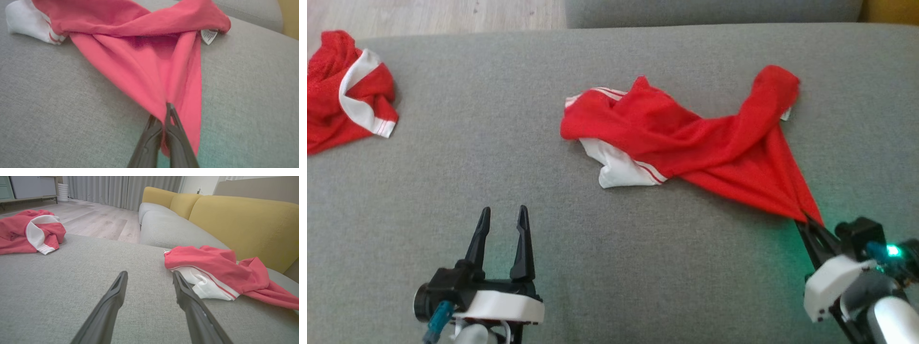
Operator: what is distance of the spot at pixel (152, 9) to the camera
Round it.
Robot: 0.27 m
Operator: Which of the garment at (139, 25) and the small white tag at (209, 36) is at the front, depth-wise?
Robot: the garment
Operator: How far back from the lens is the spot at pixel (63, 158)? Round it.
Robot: 0.12 m
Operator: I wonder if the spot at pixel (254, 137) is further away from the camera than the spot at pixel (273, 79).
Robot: no
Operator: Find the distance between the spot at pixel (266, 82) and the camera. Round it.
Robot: 0.18 m
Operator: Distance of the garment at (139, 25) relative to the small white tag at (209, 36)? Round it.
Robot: 0.11 m
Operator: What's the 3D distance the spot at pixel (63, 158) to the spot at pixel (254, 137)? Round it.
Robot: 0.19 m
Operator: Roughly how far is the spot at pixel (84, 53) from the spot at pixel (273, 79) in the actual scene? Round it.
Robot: 0.25 m
